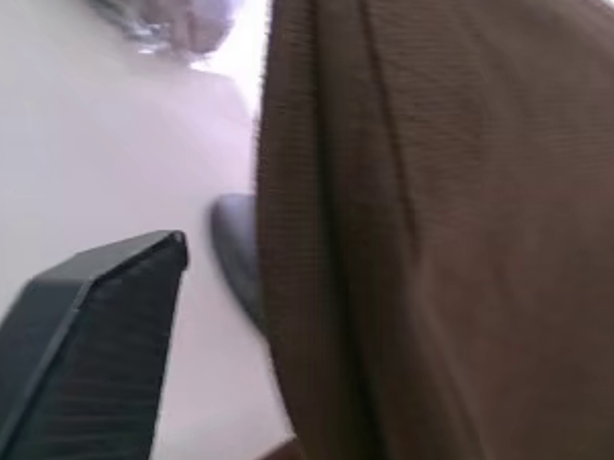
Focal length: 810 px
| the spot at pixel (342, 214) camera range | 4.1 in. |
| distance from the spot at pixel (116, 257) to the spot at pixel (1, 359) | 0.9 in. |
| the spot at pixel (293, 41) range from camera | 4.4 in. |
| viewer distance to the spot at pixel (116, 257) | 3.5 in. |
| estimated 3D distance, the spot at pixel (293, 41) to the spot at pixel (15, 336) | 2.3 in. |
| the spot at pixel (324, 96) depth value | 4.4 in. |
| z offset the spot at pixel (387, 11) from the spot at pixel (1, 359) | 1.8 in. |
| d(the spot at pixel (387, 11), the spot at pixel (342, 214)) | 1.2 in. |
